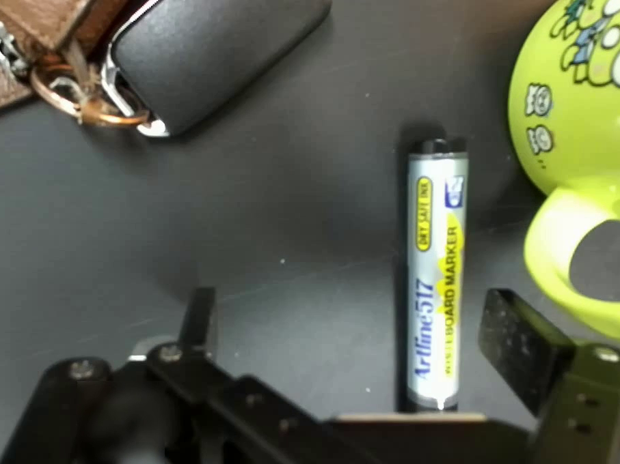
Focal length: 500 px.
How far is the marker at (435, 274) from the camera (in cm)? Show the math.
Actual span ≈ 1.8 cm
Endpoints: (406, 274), (462, 275)
Span in the image = sqrt((462 - 406)^2 + (275 - 274)^2) = 56 px
Distance = focal length * actual span / span in the image = 500 * 1.8 / 56 = 16.1 cm
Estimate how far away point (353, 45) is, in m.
0.17
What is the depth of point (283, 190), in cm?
17.3
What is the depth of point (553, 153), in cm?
15.7
